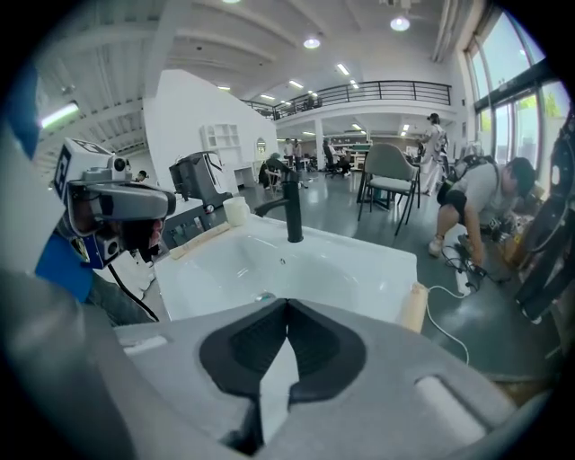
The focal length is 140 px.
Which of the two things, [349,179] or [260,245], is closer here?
[260,245]

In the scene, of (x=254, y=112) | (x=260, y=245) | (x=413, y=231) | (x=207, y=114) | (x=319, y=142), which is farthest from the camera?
(x=319, y=142)

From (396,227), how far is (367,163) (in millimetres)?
735

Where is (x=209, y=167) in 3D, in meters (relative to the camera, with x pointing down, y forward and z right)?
(-1.109, 2.037, -1.381)

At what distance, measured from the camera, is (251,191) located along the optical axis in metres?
3.294

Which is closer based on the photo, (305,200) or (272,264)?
(272,264)

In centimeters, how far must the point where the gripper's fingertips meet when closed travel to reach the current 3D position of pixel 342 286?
19.0

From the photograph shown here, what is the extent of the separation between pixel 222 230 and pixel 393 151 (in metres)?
1.266

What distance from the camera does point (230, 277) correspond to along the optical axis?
378 millimetres

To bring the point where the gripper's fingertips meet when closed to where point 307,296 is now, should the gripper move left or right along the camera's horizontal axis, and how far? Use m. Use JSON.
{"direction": "right", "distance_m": 0.052}

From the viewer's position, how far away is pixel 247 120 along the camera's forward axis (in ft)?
11.242

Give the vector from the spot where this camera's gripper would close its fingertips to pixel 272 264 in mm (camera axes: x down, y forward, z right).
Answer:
(41, 268, -40)

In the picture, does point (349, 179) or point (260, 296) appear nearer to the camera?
point (260, 296)

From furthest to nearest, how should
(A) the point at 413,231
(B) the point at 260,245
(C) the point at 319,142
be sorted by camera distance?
(C) the point at 319,142 > (A) the point at 413,231 > (B) the point at 260,245

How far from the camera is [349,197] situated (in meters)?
2.163

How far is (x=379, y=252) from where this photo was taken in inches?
10.86

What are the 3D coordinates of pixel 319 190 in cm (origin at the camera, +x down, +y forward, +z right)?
(-82.4, 267.0, 61.6)

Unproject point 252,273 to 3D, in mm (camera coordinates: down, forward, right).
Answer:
(133, 407, -114)

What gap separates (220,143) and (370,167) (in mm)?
3600

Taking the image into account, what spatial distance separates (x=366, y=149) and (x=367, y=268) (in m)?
1.870

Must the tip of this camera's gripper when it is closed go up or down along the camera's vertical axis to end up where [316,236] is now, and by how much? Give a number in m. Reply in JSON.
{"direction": "up", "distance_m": 0.038}

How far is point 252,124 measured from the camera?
361.9cm

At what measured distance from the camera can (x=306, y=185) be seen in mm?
3232

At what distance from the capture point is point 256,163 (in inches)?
152.74

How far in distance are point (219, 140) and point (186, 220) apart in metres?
3.189

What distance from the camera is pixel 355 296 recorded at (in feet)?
0.714

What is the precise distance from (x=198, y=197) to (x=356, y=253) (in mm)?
2602
